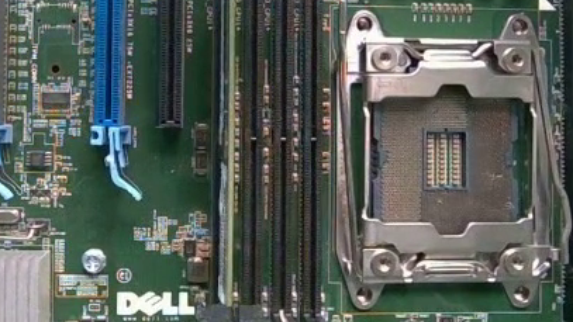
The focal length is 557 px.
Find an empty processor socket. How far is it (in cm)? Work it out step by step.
Position in the image: (449, 163)
Endpoints: (442, 40), (445, 282)
Span in pixels = √((445 - 442)² + (282 - 40)²) = 242 px
Real span ≈ 8.4 cm
Depth = focal length · real span / span in pixels = 557 · 8.4 / 242 = 19.3 cm
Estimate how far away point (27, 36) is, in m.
0.193
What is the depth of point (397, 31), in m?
0.196
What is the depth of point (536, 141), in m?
0.192
